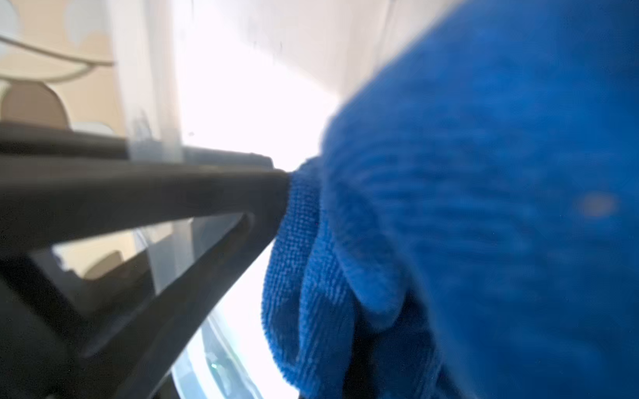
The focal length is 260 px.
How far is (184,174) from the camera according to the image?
0.223 feet

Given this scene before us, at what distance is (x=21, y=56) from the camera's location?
31.7 centimetres

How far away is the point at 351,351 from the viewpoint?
77 millimetres

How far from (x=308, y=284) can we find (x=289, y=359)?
0.069ft

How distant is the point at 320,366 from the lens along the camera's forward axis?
72 millimetres

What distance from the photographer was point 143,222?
2.47 inches

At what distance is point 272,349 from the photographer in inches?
3.13

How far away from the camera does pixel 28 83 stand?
33.2cm

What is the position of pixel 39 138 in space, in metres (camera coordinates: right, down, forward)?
(-0.067, -0.013, 0.065)

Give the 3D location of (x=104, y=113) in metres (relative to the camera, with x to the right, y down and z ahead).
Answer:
(-0.306, -0.114, 0.388)

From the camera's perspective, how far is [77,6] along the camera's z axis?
0.315 metres

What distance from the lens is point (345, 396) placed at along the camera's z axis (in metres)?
0.068

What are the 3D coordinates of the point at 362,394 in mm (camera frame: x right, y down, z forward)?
(12, 49, 69)
